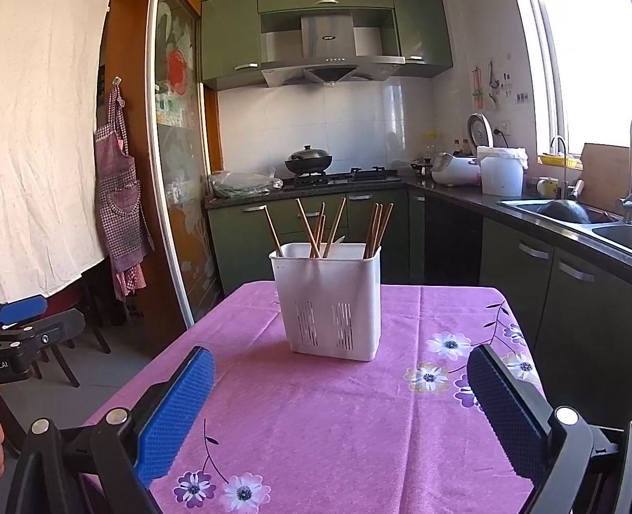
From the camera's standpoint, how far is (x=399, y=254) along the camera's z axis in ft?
6.710

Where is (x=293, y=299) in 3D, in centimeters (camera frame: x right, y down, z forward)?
(-3.1, 5.9, 43.0)

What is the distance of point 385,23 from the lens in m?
1.844

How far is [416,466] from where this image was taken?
248 millimetres

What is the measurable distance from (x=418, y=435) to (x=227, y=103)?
2492mm

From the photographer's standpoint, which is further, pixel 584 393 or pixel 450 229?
pixel 450 229

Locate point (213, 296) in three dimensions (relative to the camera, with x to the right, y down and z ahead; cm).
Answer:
(-66.2, 24.9, 193.1)

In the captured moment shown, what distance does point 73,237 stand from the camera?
101.5 cm

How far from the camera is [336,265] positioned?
1.264 ft

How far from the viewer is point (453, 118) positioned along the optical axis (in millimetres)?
1974

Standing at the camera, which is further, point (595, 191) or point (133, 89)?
point (133, 89)

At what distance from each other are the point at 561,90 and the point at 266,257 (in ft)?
6.714

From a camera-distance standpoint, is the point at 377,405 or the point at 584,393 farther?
the point at 584,393

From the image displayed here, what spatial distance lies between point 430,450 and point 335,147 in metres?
2.315

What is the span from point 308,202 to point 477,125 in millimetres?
1118

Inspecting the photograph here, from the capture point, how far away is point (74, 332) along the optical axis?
16.7cm

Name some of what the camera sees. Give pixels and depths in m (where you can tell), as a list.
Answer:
- sliding glass door [177,184]
- apron [119,204]: 1.224 m

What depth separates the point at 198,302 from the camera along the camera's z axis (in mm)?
1683
